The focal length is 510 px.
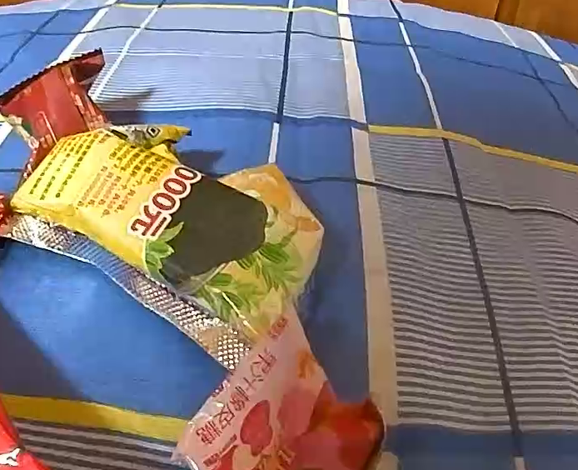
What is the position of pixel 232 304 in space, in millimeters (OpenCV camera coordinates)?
(-15, 19, 137)

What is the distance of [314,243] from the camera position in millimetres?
153

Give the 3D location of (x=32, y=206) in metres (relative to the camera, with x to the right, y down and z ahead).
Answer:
(-0.087, -0.014, 0.161)

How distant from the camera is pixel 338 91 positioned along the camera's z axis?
0.266m

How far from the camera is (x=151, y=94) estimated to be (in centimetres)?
25.4

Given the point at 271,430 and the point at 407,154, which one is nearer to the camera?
the point at 271,430

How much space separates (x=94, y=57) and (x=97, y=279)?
11.3 centimetres

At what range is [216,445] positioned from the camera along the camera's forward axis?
10.2 cm

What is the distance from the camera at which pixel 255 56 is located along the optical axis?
0.956ft

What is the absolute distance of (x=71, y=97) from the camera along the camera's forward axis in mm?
195

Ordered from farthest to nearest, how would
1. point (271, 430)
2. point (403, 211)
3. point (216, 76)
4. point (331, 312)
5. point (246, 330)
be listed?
point (216, 76) → point (403, 211) → point (331, 312) → point (246, 330) → point (271, 430)

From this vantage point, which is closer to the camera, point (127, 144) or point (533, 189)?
point (127, 144)

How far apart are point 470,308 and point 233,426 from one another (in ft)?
0.329

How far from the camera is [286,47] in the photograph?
0.993 feet

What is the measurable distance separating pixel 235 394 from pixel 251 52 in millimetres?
238

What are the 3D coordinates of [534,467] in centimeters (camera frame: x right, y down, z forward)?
(7.2, 6.2, 12.4)

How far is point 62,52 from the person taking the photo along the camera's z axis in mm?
293

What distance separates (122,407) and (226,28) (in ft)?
0.878

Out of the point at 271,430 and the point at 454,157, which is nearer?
the point at 271,430

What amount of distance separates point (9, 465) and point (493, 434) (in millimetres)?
128

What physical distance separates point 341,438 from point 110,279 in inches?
3.86

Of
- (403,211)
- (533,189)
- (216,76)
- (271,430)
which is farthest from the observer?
(216,76)

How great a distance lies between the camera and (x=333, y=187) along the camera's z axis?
0.677ft
